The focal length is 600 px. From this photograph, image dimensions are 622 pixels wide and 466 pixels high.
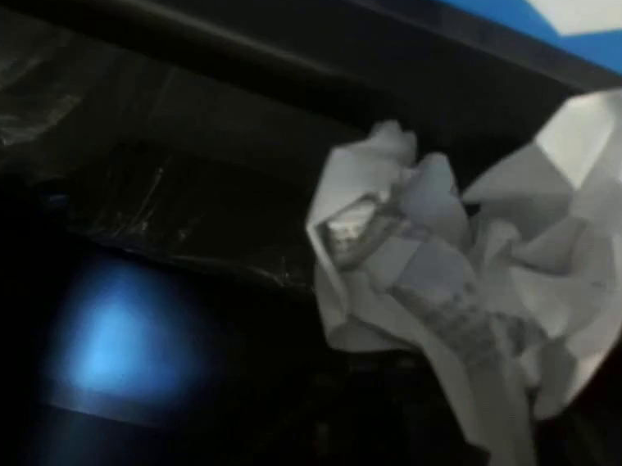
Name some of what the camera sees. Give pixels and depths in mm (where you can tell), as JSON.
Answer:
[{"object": "plastic liner", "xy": [3, 94], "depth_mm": 238}, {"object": "crumpled paper", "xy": [569, 257]}]

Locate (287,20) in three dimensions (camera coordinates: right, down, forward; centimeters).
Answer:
(-0.4, -4.1, 11.7)

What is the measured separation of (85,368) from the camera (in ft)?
1.965

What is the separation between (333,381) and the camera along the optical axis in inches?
5.27

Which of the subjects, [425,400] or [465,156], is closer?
[425,400]

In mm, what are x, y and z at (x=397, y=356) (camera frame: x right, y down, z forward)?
(19, 27, 130)

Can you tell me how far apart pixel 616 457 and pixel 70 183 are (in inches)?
16.48

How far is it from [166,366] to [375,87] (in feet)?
1.793

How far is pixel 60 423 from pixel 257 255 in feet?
0.886

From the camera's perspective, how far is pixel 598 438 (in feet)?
0.303

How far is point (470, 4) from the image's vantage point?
12.7cm

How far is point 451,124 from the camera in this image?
12.6 cm

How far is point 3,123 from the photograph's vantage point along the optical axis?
257 millimetres

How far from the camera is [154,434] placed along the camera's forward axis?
0.603m

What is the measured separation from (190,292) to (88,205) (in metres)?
0.196

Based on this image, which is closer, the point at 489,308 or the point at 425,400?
the point at 425,400

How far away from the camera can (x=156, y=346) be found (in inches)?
24.29

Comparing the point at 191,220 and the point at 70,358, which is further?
the point at 70,358
